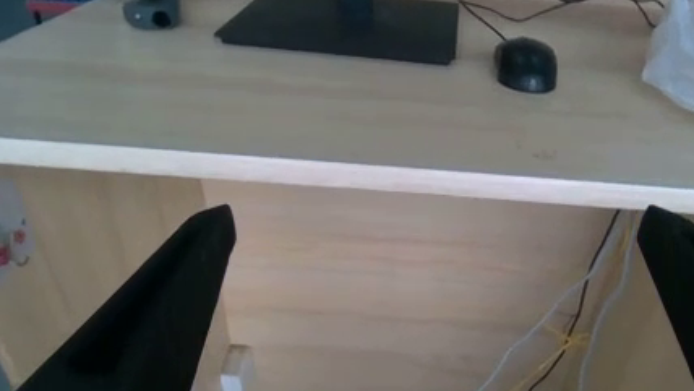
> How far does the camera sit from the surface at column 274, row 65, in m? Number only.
0.485
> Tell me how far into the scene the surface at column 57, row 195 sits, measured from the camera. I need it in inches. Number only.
21.9
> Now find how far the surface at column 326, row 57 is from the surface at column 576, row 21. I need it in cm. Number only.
34.6
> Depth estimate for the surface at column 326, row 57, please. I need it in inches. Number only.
20.0
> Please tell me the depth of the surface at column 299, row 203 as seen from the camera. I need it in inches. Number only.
35.3
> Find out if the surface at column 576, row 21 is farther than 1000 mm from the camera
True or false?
false
